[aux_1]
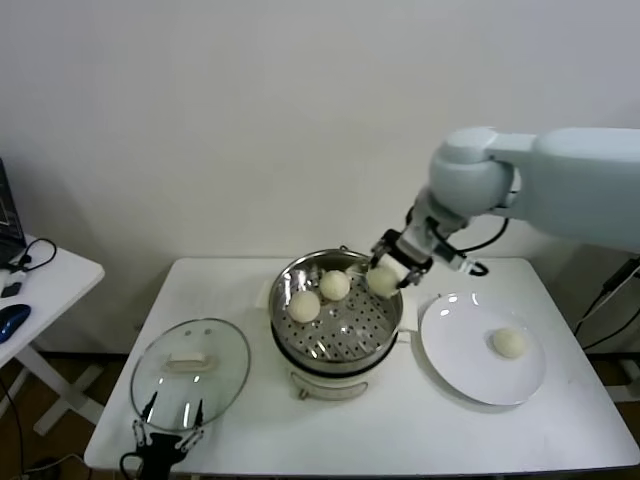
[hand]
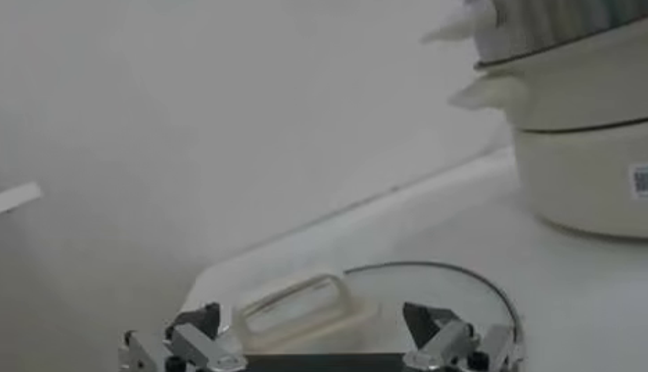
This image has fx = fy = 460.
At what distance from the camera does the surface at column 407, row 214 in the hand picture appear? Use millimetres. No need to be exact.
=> 577
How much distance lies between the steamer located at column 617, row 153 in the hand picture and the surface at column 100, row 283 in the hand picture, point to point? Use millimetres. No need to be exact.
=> 704
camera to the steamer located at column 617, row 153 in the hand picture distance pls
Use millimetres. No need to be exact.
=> 306
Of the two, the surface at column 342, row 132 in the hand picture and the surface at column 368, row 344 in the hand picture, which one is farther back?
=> surface at column 342, row 132 in the hand picture
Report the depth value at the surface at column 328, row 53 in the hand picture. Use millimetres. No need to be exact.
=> 668
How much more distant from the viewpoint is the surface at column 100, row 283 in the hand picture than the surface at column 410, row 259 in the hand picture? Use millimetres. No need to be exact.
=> 255
